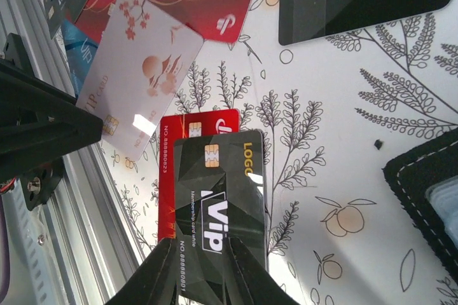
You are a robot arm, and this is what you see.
In the image, the sideways direction away from the card holder at (418, 171) for the gripper is left.
Left/right direction to push the card holder at (418, 171) to the black Vip card at (218, 160): left.
The red VIP card at (211, 123), compared to the card holder at (418, 171), appears on the left side in the image.
the red VIP card at (211, 123) is the destination; in depth from the camera, the card holder at (418, 171) goes farther
Toward the red VIP card at (211, 123), the card holder at (418, 171) must move in the image in this vertical direction: up.
Compared with the black Vip card at (218, 160), the card holder at (418, 171) is, in distance from the camera, closer.
